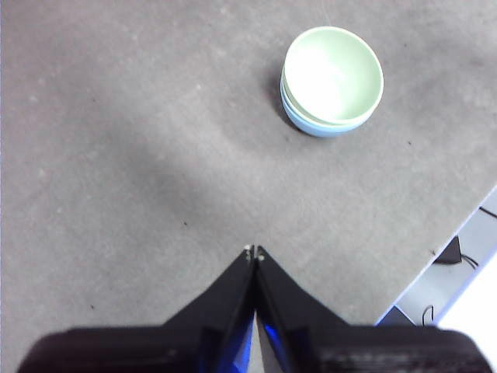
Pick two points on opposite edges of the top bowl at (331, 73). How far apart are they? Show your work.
Actual span: about 14.2 cm
Edges: (285, 59), (382, 91)
Apparent span = sqrt((382 - 285)^2 + (91 - 59)^2) = 102 px
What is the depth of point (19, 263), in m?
0.45
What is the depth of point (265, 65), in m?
0.58
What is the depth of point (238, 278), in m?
0.10
